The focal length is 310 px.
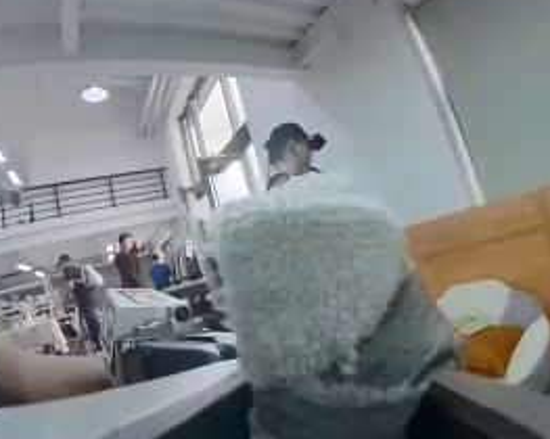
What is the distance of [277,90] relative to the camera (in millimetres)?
3414

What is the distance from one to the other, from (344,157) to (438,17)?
1.394m

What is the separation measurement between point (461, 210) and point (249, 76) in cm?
213.9

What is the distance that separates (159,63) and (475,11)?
7.606 ft

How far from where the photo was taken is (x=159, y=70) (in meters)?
2.319

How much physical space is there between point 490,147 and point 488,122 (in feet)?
0.565

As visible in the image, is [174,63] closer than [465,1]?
No

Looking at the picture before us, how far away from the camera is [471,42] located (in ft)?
5.727

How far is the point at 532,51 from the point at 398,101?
1.002m

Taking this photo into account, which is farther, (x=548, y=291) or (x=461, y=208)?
(x=461, y=208)

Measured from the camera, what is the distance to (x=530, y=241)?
4.876 feet

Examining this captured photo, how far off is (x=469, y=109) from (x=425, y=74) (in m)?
0.407

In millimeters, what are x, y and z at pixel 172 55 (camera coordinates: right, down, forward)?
(-815, -1240, 2266)

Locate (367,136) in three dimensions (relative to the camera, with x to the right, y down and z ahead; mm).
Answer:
(745, -683, 2481)

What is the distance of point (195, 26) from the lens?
2.307m

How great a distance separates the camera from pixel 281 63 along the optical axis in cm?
278.9

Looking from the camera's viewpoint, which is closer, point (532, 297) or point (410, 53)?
point (532, 297)

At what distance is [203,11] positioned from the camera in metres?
2.163

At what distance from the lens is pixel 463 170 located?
6.119ft

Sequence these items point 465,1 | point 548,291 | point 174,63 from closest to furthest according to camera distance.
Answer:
1. point 548,291
2. point 465,1
3. point 174,63

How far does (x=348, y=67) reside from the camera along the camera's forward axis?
2.520m

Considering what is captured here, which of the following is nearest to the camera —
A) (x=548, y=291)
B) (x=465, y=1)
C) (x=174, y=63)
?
(x=548, y=291)

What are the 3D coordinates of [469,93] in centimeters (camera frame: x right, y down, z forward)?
(131.7, -88.1, 183.6)
